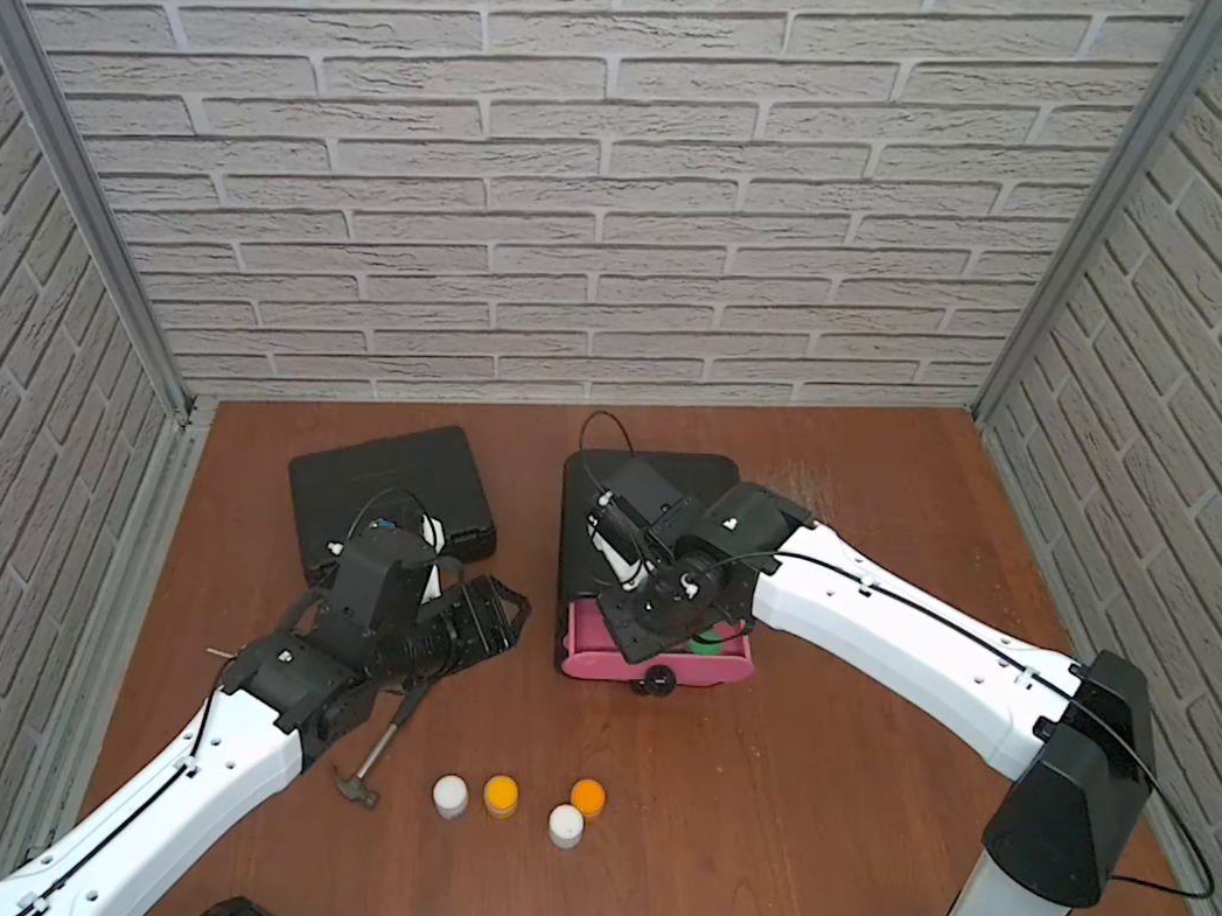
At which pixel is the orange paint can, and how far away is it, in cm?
(587, 795), 84.4 cm
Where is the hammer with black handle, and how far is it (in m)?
(357, 788), 0.872 m
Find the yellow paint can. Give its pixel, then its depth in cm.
(501, 797), 85.2 cm
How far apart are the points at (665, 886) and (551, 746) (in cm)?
17.9
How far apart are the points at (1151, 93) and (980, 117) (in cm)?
16.5
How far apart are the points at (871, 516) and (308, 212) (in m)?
0.82
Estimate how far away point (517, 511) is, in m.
1.11
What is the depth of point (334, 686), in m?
0.55
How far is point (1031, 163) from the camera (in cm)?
97.9
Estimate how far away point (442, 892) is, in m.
0.82
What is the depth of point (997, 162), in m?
0.98
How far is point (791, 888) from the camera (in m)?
0.83
